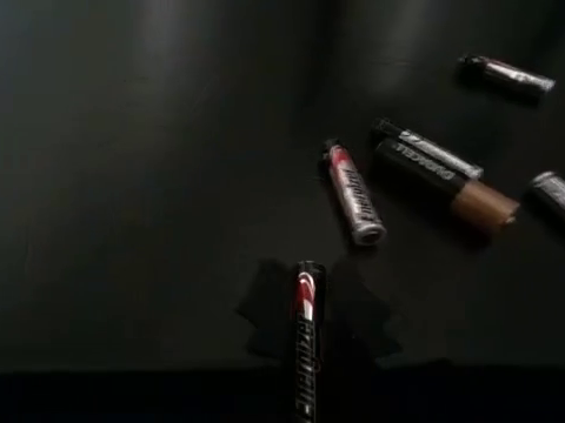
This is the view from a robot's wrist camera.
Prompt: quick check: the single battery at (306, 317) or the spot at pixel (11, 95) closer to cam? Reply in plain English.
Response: The single battery at (306, 317) is closer.

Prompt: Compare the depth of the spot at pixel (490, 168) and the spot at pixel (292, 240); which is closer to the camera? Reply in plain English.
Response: It's the spot at pixel (292, 240).

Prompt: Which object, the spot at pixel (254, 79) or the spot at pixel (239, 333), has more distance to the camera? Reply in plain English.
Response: The spot at pixel (254, 79), I'd say.

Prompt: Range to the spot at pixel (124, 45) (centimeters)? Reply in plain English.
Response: Its depth is about 16.2cm.

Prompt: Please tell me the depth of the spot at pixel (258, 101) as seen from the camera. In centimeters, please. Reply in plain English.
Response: It's 14.6cm away.

